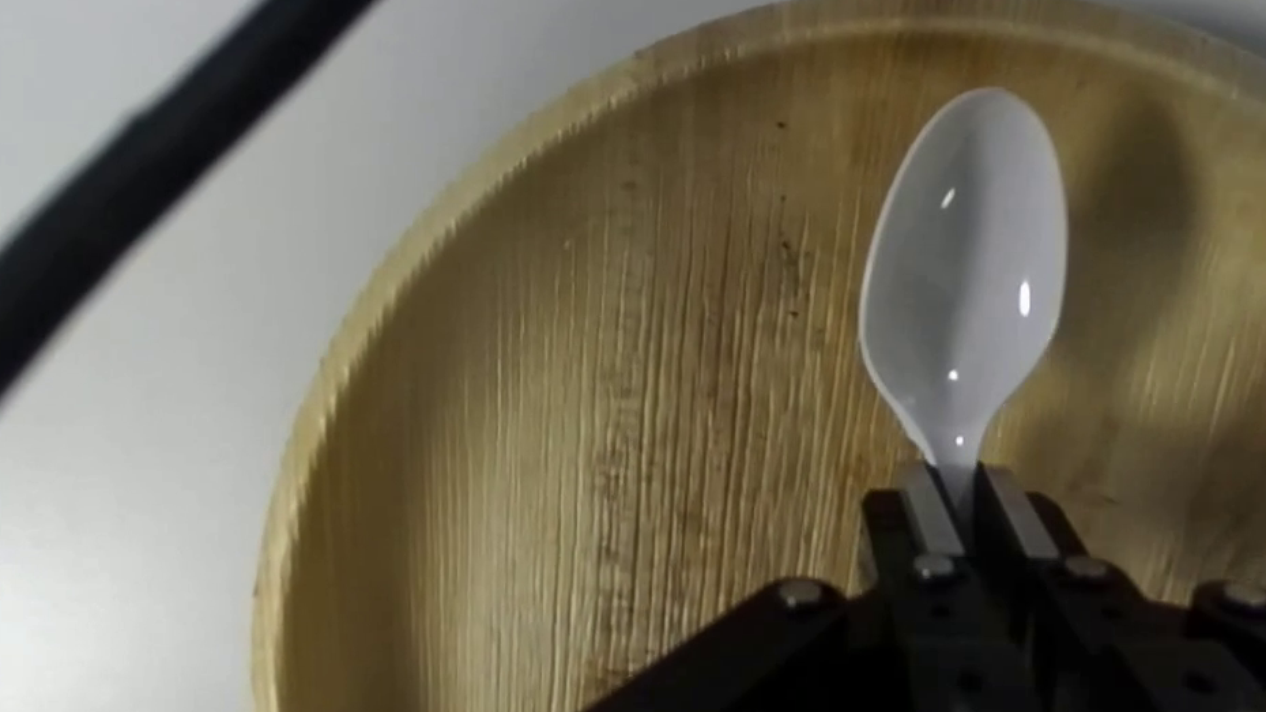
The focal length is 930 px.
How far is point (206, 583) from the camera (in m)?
0.21
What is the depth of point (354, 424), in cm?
18.7
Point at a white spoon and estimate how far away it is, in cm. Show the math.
Position in the image: (964, 260)
Endpoints: (911, 439), (1024, 101)
Span in pixels = √((1024 - 911)² + (439 - 101)²) = 356 px
True span ≈ 6.3 cm
Depth = focal length × true span / span in pixels = 930 × 6.3 / 356 = 16.5 cm
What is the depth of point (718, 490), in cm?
19.8
